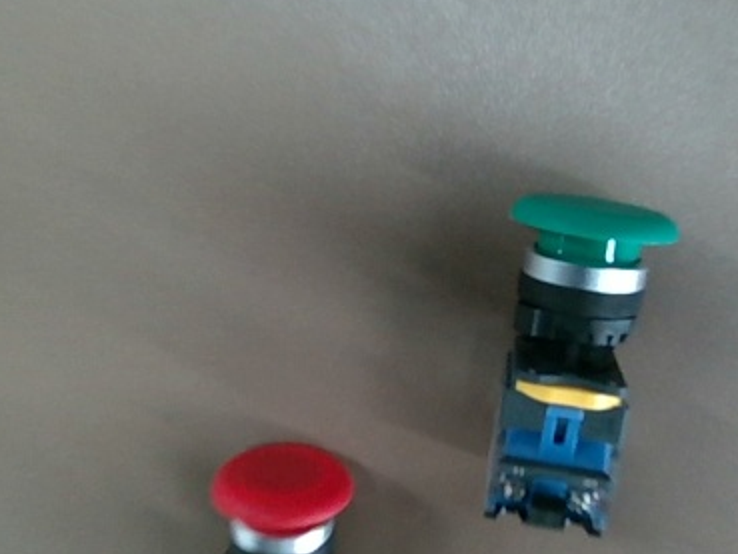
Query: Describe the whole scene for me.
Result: Two mushroom-head push buttons lie on a plain brownish-grey surface. The green one on the right is fully in view, with a metal collar and a black and blue body that has a yellow strip. The red one is at the bottom and cut off by the image edge.
Query: What depth would a depth sensor at the camera report for the green-capped button at 585,339 in centimeters?
Result: ~17.8 cm
Query: 50 cm: is the point at 439,99 farther than that from the camera? Yes or no?
Result: no
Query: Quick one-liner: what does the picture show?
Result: A green and a red mushroom-head push button on a plain brownish-grey surface.
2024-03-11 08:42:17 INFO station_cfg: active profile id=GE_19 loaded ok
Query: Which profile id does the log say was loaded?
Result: GE_19
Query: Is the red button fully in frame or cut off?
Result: Cut off at the bottom
Query: What distance separates the point at 449,31 from the camera in centimeters?
Result: ~20.0 cm
Query: Depth reading at the point at 73,111 in centimeters?
Result: ~22.3 cm
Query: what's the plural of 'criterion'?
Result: The plural of 'criterion' is 'criteria'.
